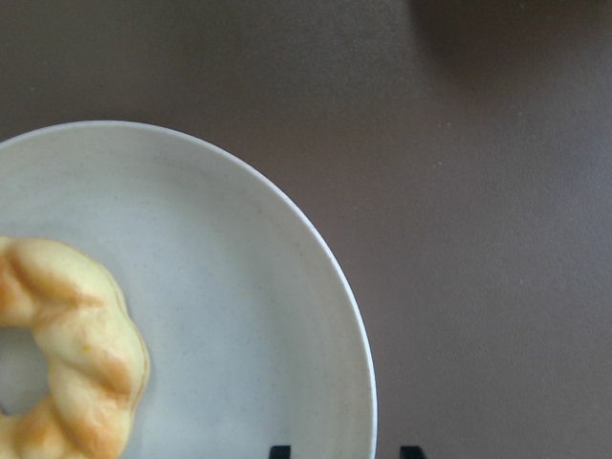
Tell me how far into the scene pixel (x=375, y=318) sits, measured from the camera. -> ~17.1 cm
What is the distance between the camera and pixel (x=155, y=162)? -> ~17.0 cm
Give me the range from the camera to pixel (x=310, y=299). -> ~16.6 cm
What's the depth of pixel (x=255, y=73) in this frame? -> ~18.2 cm
Estimate depth: pixel (x=64, y=33). -> ~19.2 cm
